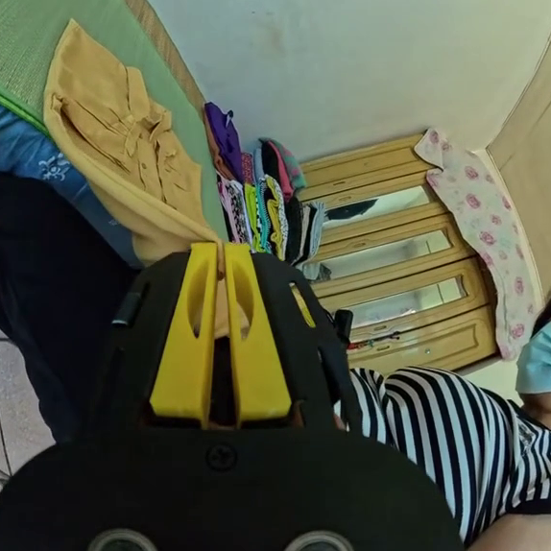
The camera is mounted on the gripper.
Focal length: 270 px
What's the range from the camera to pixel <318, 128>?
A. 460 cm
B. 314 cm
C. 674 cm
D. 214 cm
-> D. 214 cm
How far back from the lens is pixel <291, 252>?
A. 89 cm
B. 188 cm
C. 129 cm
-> B. 188 cm
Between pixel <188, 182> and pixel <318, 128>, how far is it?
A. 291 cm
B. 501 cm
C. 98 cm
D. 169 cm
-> D. 169 cm
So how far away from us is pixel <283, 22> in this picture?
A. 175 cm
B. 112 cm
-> B. 112 cm
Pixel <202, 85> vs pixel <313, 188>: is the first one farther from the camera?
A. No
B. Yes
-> A. No
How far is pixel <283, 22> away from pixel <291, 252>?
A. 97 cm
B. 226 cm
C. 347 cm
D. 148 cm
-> D. 148 cm
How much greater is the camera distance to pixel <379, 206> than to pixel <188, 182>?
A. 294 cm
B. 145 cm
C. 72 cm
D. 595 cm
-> B. 145 cm
